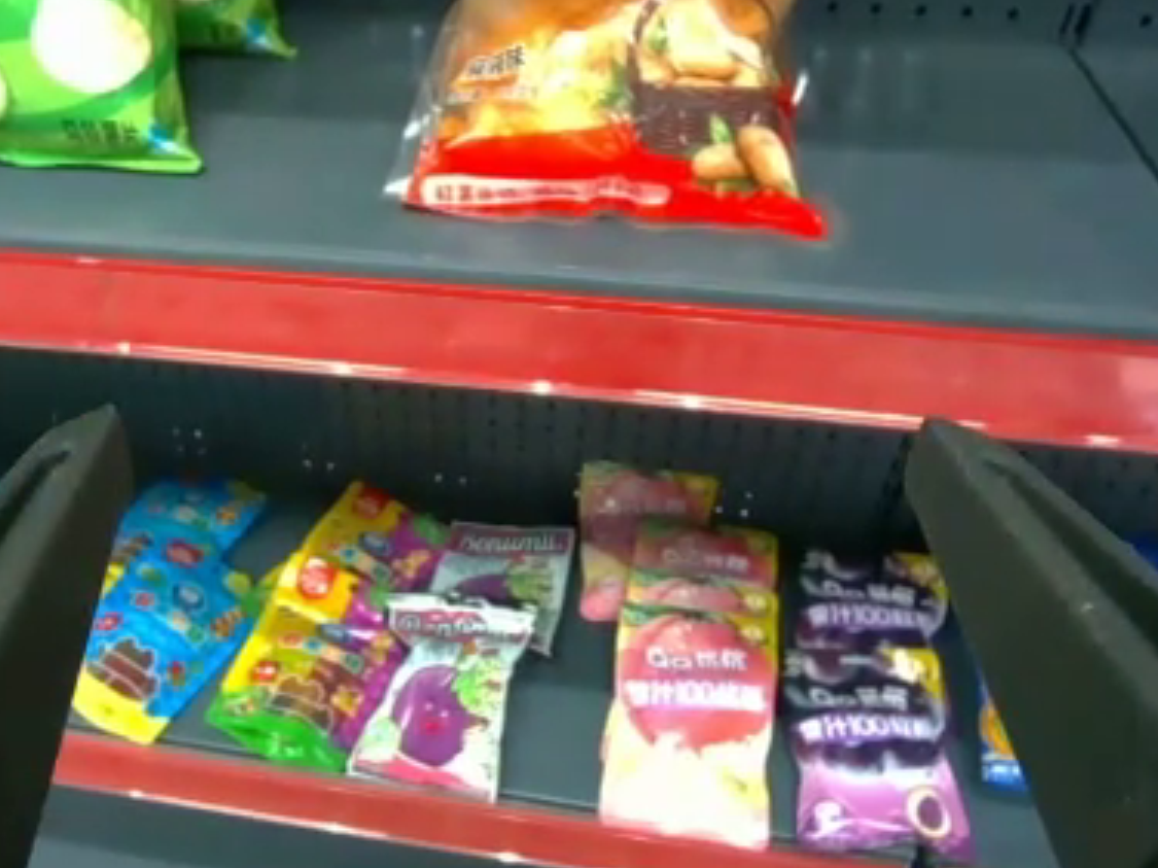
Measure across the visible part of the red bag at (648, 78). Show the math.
Actual size ~ 15.3 cm
Endpoints: (427, 78), (792, 78)
Apparent size = 792 - 427 = 365 px
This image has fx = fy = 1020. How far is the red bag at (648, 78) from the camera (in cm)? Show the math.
Depth = focal length * actual size / apparent size = 1020 * 15.3 / 365 = 42.8 cm
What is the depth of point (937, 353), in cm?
37.4
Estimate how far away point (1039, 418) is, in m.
0.377
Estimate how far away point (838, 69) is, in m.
0.543
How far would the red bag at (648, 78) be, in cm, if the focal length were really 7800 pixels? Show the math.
Depth = focal length * actual size / apparent size = 7800 * 15.3 / 365 = 327.0 cm
